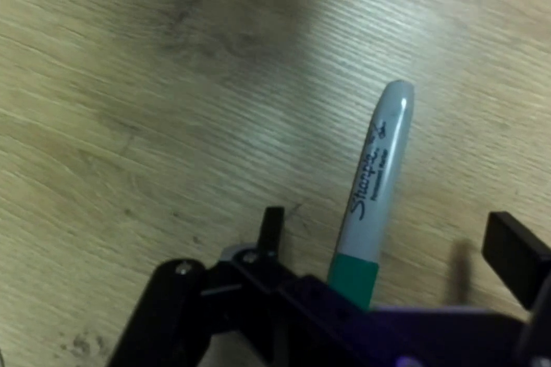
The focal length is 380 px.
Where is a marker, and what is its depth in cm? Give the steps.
Pixel: (355, 264)
Endpoints: (353, 186), (392, 197)
Size in the image = sqrt((392 - 353)^2 + (197 - 186)^2) = 41 px
Physical size ≈ 1.8 cm
Distance = focal length * physical size / size in the image = 380 * 1.8 / 41 = 16.7 cm
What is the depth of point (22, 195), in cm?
18.1
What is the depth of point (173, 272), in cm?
10.4
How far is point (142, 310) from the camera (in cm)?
9.1
